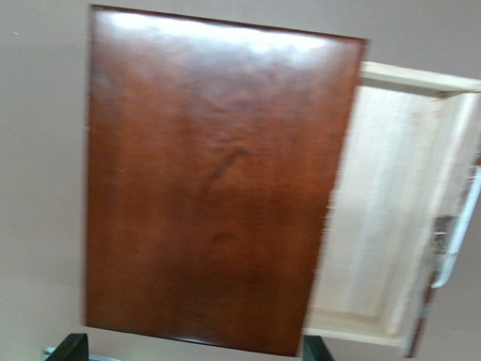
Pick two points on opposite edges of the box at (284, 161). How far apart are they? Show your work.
Real size ≈ 33.8 cm
Edges: (260, 351), (302, 31)
Size in the image = √((302 − 260)² + (351 − 31)²) = 323 px
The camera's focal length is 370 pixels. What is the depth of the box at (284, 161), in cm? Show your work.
Distance from the camera = focal length × real size ÷ size in the image = 370 × 33.8 ÷ 323 = 38.7 cm
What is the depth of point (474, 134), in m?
0.38
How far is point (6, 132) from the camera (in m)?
0.58
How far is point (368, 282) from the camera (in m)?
0.49
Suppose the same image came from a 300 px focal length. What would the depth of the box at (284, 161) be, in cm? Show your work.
Distance from the camera = focal length × real size ÷ size in the image = 300 × 33.8 ÷ 323 = 31.4 cm
